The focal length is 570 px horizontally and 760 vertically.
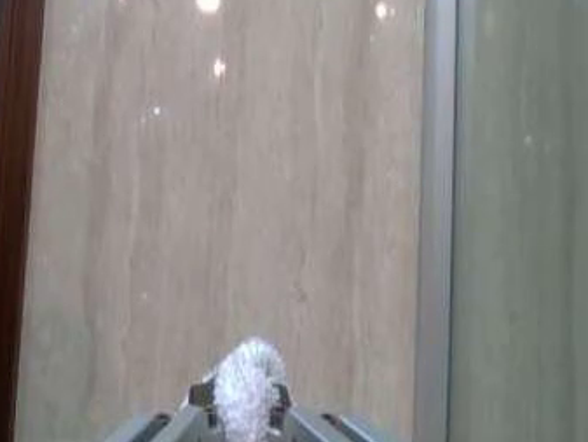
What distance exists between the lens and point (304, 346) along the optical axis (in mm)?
718

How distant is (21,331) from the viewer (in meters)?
0.686

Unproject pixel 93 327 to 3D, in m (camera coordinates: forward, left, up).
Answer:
(0.695, 0.254, -0.101)

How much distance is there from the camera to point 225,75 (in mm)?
739

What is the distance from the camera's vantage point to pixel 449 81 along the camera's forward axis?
73.4 cm

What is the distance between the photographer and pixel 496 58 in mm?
762

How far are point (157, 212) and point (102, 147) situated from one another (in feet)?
0.324

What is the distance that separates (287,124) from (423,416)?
1.027 ft

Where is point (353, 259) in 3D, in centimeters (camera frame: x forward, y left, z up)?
(73.4, -7.3, -3.5)

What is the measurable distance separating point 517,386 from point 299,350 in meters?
0.258

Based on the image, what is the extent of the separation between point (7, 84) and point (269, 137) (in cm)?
34.6

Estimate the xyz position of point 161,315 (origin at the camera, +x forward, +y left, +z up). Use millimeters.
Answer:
(704, 167, -89)

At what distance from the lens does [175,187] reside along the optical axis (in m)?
0.721

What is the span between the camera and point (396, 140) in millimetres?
754

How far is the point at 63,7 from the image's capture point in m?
0.726

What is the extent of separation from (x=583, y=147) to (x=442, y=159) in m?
0.178

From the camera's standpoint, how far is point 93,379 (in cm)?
68.9

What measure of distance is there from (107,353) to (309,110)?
1.143 ft
